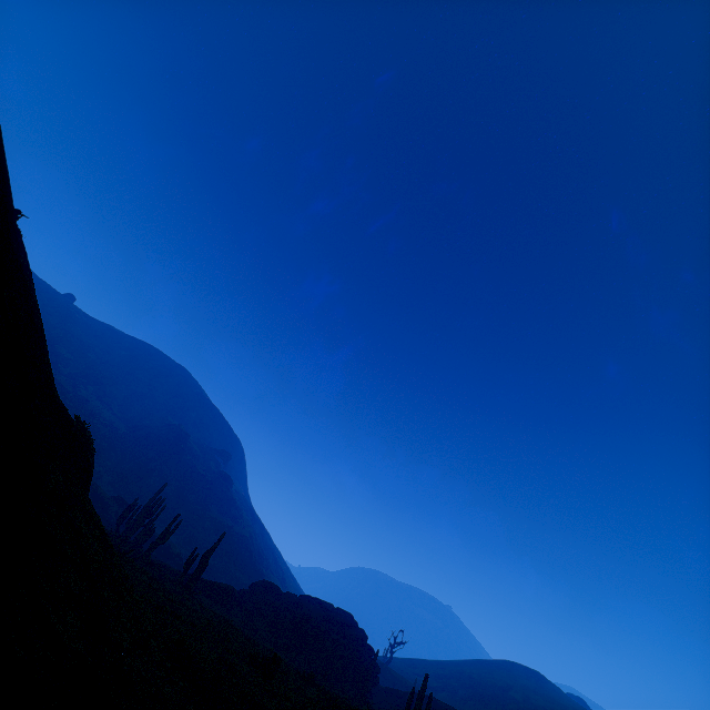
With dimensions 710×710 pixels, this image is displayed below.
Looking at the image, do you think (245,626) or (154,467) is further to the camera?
(154,467)

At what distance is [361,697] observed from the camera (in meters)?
25.9

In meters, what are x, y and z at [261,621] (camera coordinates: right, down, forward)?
(-7.88, 22.43, 29.84)

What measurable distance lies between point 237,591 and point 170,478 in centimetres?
3891

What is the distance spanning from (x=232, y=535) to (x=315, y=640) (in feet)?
137

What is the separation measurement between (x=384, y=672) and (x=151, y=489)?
49079 millimetres

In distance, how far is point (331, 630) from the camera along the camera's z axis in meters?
30.2

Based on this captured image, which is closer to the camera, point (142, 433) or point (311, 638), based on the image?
point (311, 638)

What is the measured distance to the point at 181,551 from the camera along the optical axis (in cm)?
4781

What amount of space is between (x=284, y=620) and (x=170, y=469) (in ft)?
161

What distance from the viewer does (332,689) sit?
21.5 m

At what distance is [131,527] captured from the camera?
32.9 metres

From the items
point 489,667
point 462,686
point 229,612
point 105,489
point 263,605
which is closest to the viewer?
point 229,612

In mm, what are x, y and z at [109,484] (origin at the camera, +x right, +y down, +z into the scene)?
(-38481, 20240, 55594)

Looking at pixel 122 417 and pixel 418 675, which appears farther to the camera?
pixel 122 417

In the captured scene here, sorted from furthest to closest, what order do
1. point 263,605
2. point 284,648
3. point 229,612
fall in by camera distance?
1. point 263,605
2. point 229,612
3. point 284,648

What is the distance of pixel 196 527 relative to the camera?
60938 mm

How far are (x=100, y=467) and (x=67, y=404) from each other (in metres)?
15.1

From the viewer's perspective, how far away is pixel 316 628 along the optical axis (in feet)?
96.3

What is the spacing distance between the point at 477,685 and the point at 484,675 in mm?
6519

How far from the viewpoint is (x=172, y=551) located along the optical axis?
43938 mm

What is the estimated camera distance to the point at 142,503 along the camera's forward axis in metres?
57.6

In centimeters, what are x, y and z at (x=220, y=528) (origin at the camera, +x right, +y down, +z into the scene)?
(-2407, 3101, 6341)
